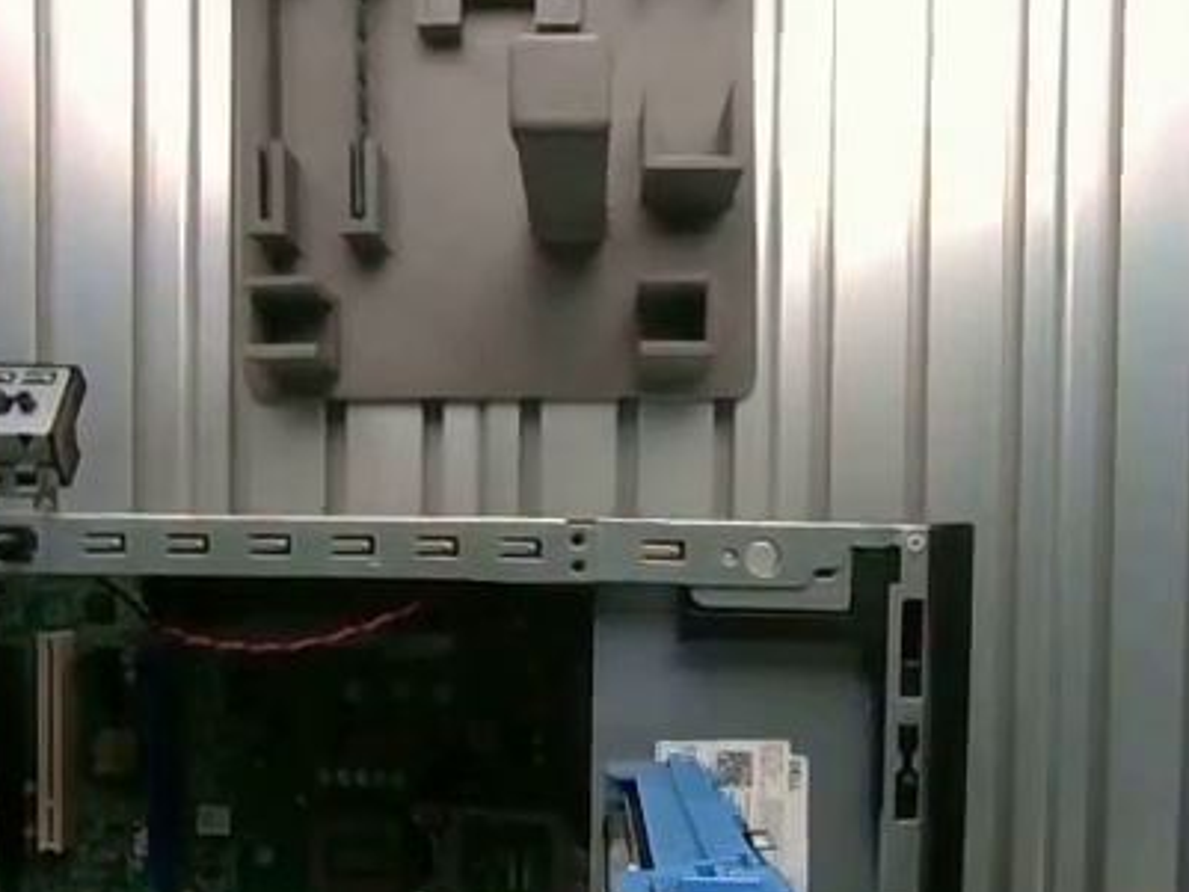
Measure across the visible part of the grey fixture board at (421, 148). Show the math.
True span ~ 19.9 cm
Edges: (241, 148), (751, 148)
Span in pixels = 751 - 241 = 510 px
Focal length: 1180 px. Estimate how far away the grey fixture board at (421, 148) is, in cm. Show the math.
Depth = focal length * true span / span in pixels = 1180 * 19.9 / 510 = 46.0 cm
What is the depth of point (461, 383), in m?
0.472
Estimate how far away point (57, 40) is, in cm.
47.0
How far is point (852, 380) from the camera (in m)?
0.478
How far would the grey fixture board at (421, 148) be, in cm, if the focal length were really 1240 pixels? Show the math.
Depth = focal length * true span / span in pixels = 1240 * 19.9 / 510 = 48.4 cm
